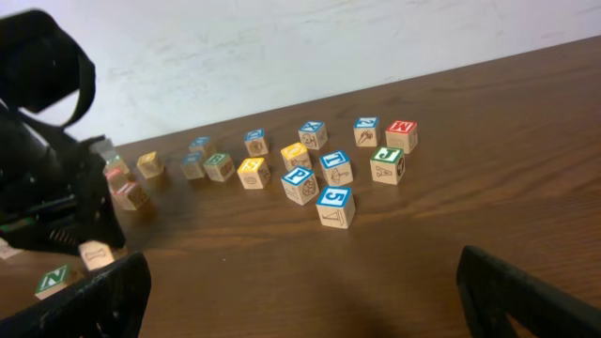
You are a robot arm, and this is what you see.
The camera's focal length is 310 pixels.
If this photo were flipped left to right, which half would the red-rimmed cube @ (401, 131) appear in, right or left?
Answer:
left
On which side should I place a label so it stays clear of the red-rimmed cube @ (401, 131), left or right?
Answer:
left
